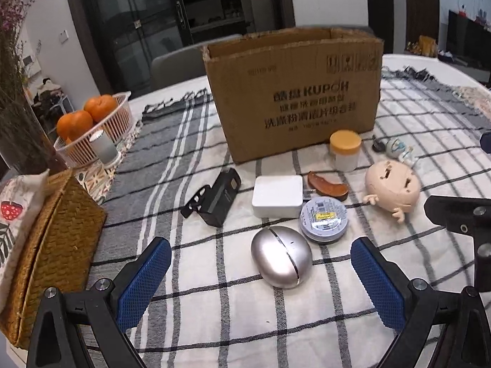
Smaller in real life: the box near (293, 95) or the silver egg?
Answer: The silver egg
Using the wrist camera's axes, express the position of the box near (293, 95) relative to the silver egg near (281, 257) as left/right, up/down and forward/back distances.
Answer: Right: 0.9 inches; up: 6.5 inches; forward: 3.0 inches
